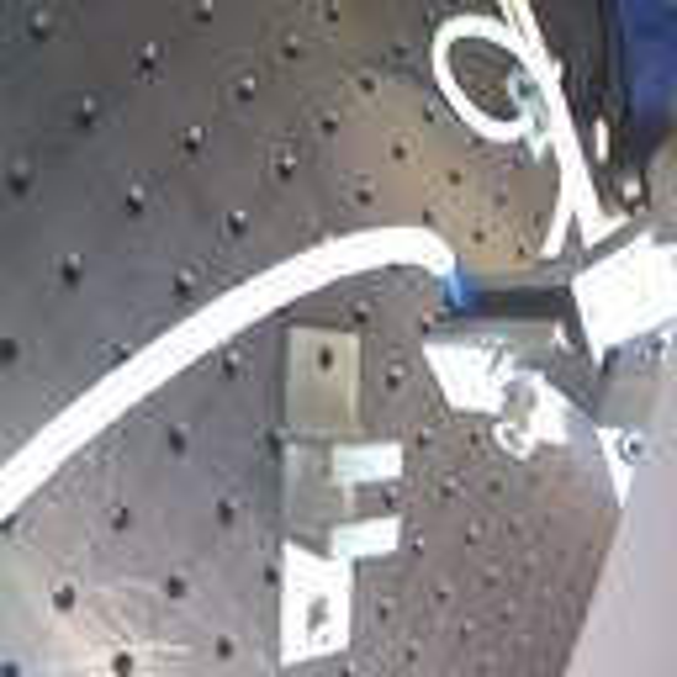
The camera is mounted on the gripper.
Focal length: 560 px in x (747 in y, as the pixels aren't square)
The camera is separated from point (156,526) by 15.7 cm.
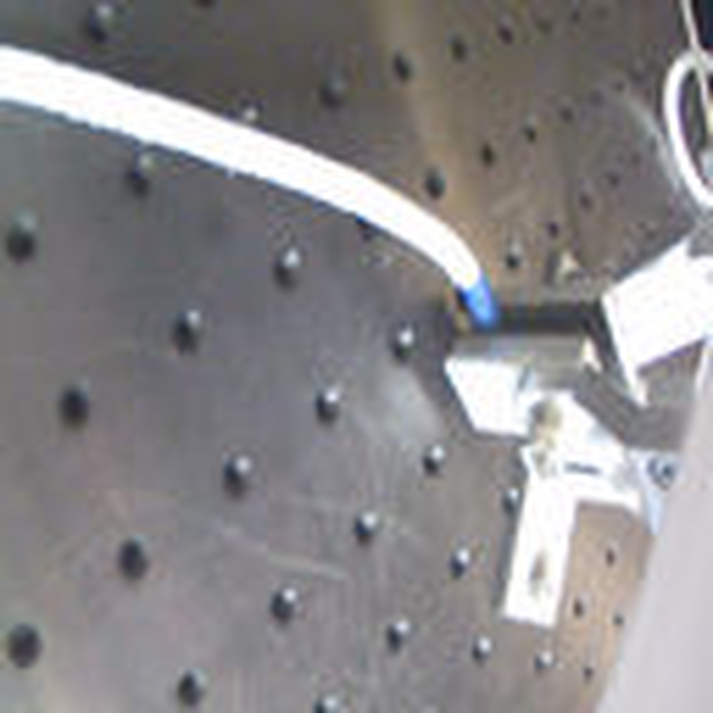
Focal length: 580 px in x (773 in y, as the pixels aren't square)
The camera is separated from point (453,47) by 16.1 cm.
